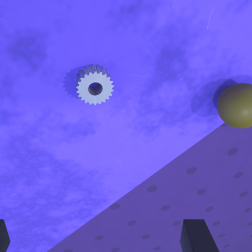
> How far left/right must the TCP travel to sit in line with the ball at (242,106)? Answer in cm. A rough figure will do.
Around 11 centimeters right.
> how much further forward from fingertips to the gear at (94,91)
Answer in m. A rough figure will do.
Around 0.11 meters to go.
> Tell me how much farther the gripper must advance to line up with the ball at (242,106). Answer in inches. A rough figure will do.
Estimated 4 inches.
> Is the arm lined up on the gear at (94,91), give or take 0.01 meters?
No.
